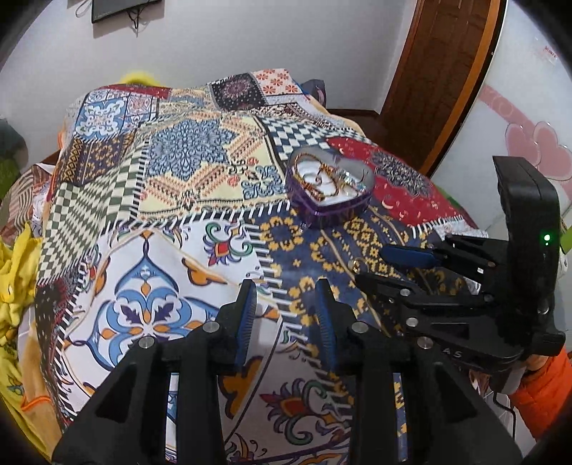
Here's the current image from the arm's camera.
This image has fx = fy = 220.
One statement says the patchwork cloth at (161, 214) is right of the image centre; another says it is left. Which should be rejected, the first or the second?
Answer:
the first
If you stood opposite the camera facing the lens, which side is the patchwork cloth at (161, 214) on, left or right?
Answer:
right
